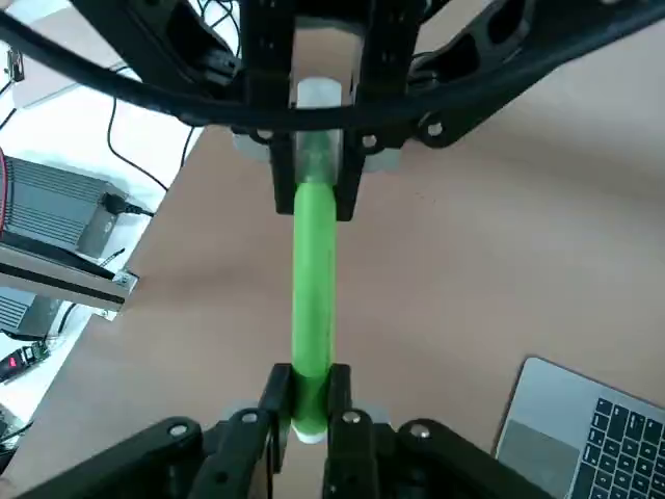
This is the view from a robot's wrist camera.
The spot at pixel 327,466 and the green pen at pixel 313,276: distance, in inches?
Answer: 2.5in.
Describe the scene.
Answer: Two black robot grippers, one at the top and one at the bottom, hold a bright green, marker-like stick between them above a tan tabletop. Part of a silver laptop is visible at the lower right. On the left, beyond the table's edge, are grey metal boxes and black cables on a white surface.
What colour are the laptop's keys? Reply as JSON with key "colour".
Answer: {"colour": "black"}
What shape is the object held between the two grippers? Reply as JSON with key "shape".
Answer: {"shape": "cylinder"}
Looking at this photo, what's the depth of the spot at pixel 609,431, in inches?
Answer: 19.0in.
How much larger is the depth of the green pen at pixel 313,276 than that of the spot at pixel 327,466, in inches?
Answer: 2.0in.
